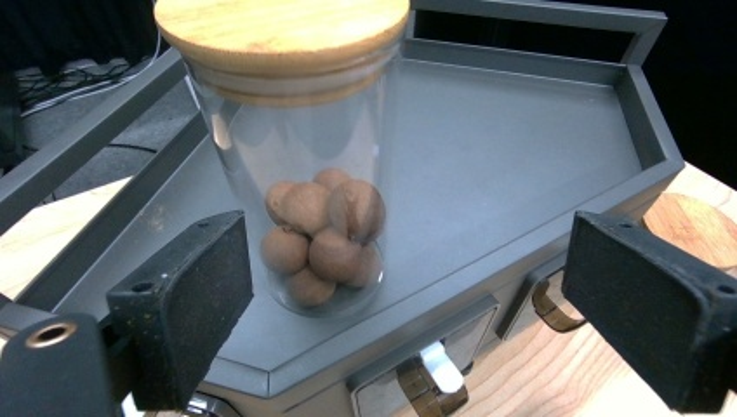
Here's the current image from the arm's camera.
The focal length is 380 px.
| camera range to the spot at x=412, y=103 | 12.3 inches |
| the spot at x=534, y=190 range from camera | 9.7 inches |
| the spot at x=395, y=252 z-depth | 8.6 inches |
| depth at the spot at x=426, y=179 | 10.1 inches |
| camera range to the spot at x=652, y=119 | 10.0 inches |
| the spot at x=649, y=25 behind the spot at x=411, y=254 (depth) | 1.5 inches |
